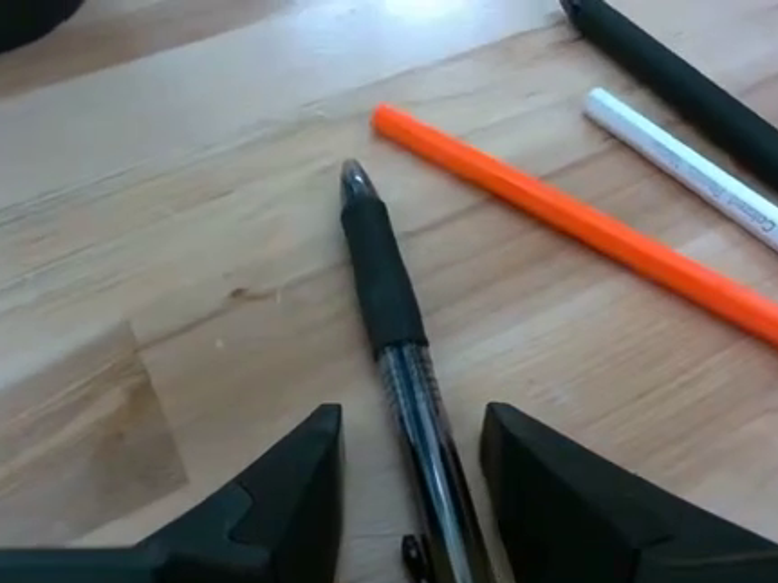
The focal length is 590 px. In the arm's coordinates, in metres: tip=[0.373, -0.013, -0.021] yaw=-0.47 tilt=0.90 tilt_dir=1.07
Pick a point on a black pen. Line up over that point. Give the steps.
Black pen: pixel (390, 323)
Going straight down, the gripper lands at: (413, 432)
Gap right in the image ≈ -0.005 m
Gap up in the image ≈ 0.018 m
Image right, in the arm's axes = (cos(yaw), sin(yaw)) = (cos(-0.47), sin(-0.47)) = (0.892, -0.453)
Image up, in the arm's axes = (-sin(yaw), cos(yaw)) = (0.453, 0.892)
Move = gap right · image right + gap up · image up = -0.005 · (0.892, -0.453) + 0.018 · (0.453, 0.892) = (0.004, 0.018) m
Target = tip + move = (0.373, -0.013) + (0.004, 0.018) = (0.377, 0.005) m
Distance to move = √(0.004² + 0.018²) = 0.018 m
Lined up before moving (within 0.02 m)? 0.018 < 0.02, so yes
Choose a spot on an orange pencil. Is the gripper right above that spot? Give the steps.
Orange pencil: pixel (643, 262)
Going straight down, the gripper lands at: (413, 432)
Gap right in the image ≈ 0.049 m
Gap up in the image ≈ 0.035 m
Image right, in the arm's axes = (cos(yaw), sin(yaw)) = (cos(-0.47), sin(-0.47)) = (0.892, -0.453)
Image up, in the arm's axes = (-sin(yaw), cos(yaw)) = (0.453, 0.892)
Move = gap right · image right + gap up · image up = 0.049 · (0.892, -0.453) + 0.035 · (0.453, 0.892) = (0.060, 0.009) m
Target = tip + move = (0.373, -0.013) + (0.060, 0.009) = (0.433, -0.004) m
Distance to move = √(0.060² + 0.009²) = 0.061 m
Lined up (within 0.02 m)? 0.061 ≥ 0.02, so no
